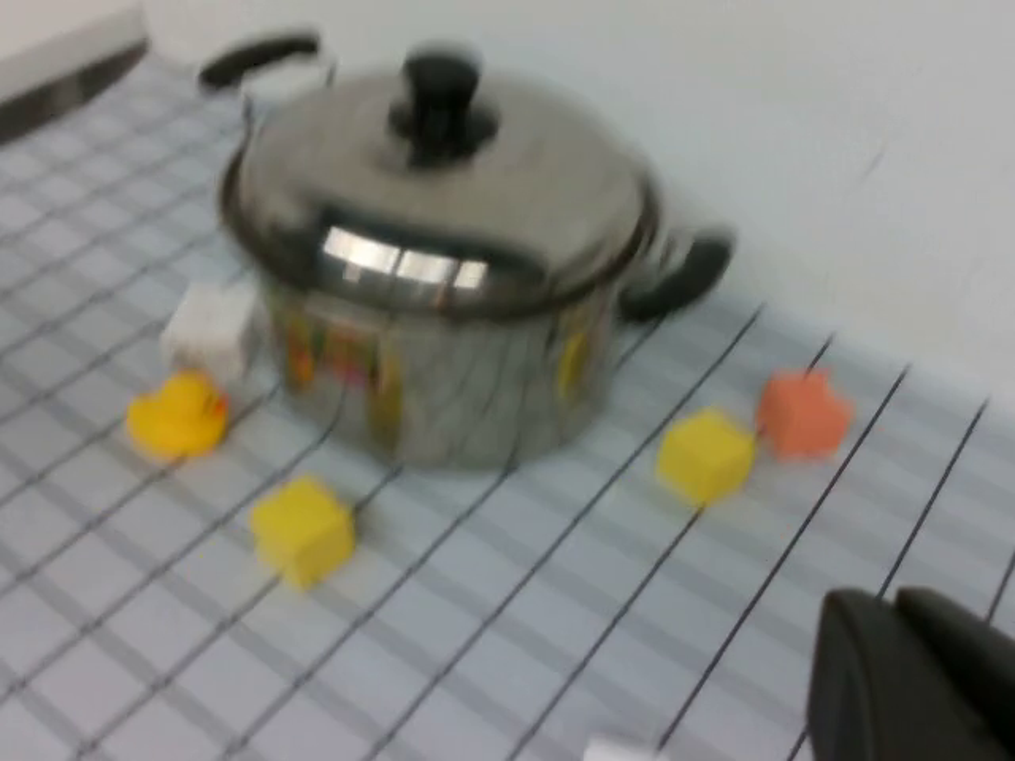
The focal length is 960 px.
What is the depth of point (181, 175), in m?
0.714
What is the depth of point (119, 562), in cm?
48.1
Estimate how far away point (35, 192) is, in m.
0.692
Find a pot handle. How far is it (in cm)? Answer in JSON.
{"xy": [682, 286], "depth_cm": 42.7}
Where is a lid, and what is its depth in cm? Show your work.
Pixel: (432, 189)
Edges: (238, 164), (643, 200)
Size in pixels = sqrt((643 - 238)^2 + (200 - 164)^2) = 407 px
Real size ≈ 20.3 cm
Depth = focal length * real size / size in pixels = 960 * 20.3 / 407 = 47.9 cm
